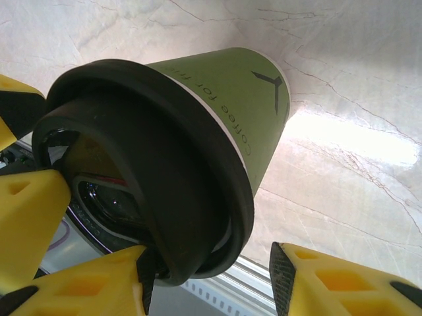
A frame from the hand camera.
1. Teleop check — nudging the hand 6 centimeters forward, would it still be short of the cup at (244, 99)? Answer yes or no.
no
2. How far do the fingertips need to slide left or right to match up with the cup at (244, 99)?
1.2 centimeters to the right
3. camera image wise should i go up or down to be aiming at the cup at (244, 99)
up
